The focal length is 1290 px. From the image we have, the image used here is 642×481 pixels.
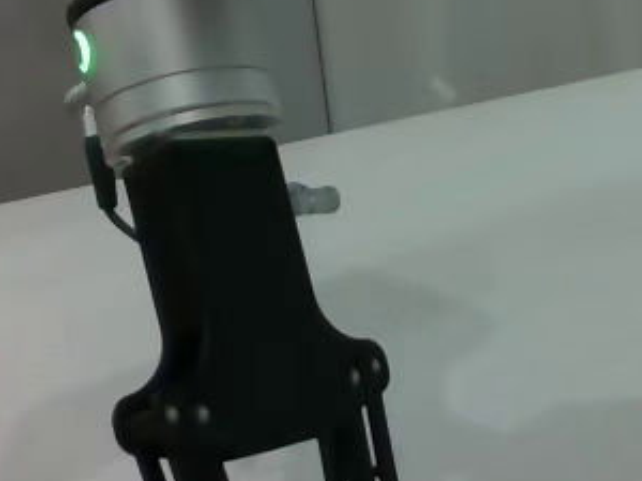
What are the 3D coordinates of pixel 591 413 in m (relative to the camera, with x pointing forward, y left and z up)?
(0.512, -0.108, -0.070)

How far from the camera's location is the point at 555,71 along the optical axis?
1353 millimetres

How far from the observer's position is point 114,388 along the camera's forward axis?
562mm

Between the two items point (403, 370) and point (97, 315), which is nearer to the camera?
point (403, 370)

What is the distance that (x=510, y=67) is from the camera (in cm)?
144.9

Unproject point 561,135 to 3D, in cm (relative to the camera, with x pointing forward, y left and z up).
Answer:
(75.8, -14.2, 6.2)

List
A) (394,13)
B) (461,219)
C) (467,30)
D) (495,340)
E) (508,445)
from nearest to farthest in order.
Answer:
(508,445), (495,340), (461,219), (467,30), (394,13)

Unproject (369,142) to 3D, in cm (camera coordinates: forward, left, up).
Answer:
(76.9, -2.8, 5.9)

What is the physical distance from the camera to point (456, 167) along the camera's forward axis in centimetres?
72.7

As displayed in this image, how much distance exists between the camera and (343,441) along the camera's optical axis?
0.387 m

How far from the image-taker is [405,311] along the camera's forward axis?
0.594 meters

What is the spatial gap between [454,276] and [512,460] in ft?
0.479

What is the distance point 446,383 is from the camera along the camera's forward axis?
540mm

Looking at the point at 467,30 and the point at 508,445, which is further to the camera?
the point at 467,30

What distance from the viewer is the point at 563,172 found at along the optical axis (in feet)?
2.341

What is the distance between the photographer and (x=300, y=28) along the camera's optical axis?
2011 millimetres

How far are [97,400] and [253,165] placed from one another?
0.733 feet

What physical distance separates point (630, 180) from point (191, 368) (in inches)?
16.03

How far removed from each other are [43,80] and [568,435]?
4.051ft

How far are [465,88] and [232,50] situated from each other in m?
1.243

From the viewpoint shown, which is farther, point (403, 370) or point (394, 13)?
point (394, 13)

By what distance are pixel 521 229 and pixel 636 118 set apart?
0.160 meters

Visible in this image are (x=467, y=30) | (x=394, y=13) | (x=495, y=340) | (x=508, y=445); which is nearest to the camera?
(x=508, y=445)
